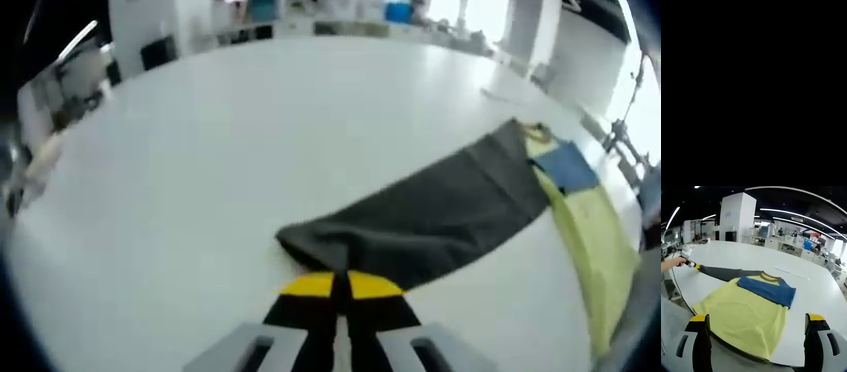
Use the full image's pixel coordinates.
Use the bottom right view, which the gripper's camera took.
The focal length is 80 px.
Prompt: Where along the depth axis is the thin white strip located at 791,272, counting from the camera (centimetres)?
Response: ~60.0 centimetres

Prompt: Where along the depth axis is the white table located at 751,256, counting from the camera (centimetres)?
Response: ~79.9 centimetres

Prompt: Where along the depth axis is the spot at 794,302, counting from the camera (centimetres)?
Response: ~34.9 centimetres

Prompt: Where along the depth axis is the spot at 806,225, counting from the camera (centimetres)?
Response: ~424.7 centimetres

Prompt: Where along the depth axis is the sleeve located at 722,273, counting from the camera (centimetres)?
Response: ~49.5 centimetres

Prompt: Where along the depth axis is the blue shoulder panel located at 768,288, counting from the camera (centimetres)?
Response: ~41.3 centimetres

